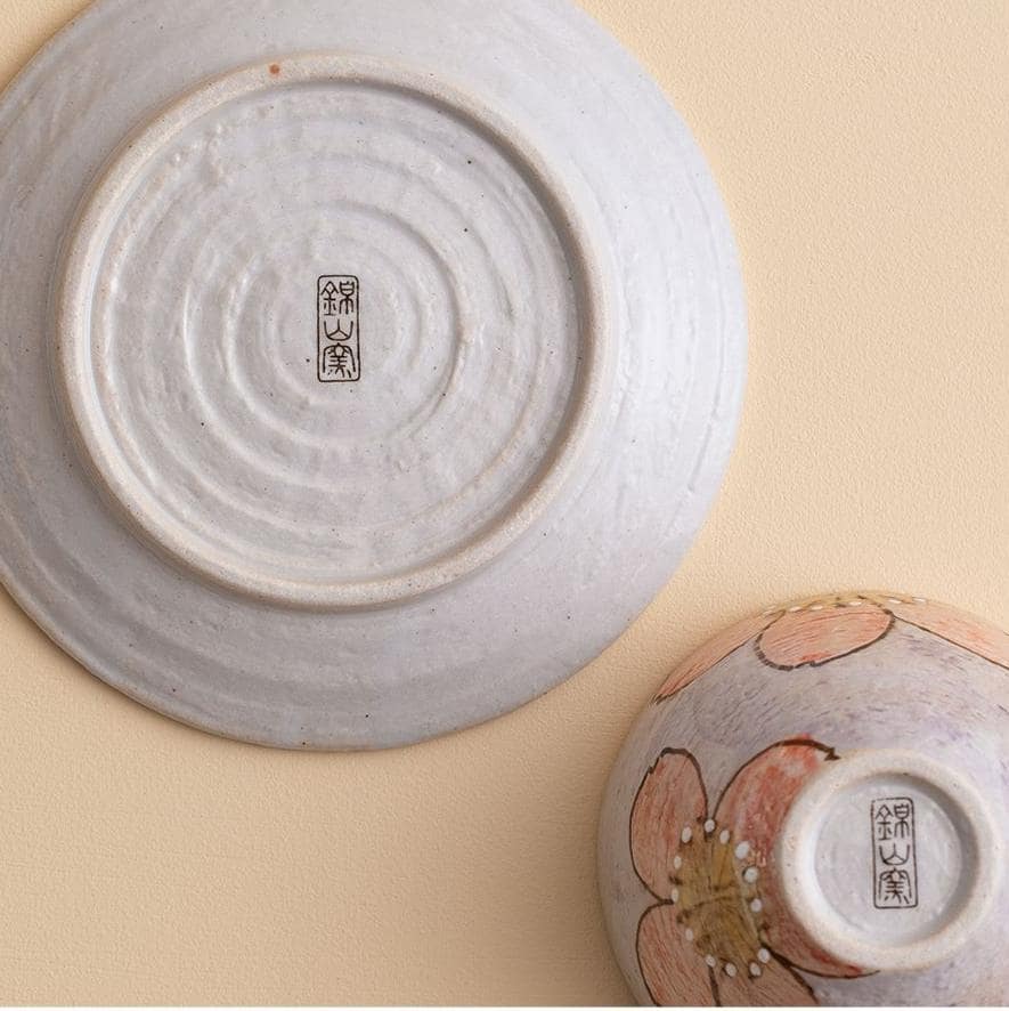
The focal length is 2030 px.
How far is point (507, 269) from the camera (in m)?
0.401
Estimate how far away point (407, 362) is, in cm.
40.3
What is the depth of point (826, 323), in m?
0.426
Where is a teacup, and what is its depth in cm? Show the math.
Position in the image: (819, 813)
Endpoints: (641, 1001), (997, 631)
Apparent span = √((997 − 641)² + (1001 − 631)²) = 513 px
True span ≈ 9.4 cm
Depth = focal length × true span ÷ apparent span = 2030 × 9.4 ÷ 513 = 37.2 cm
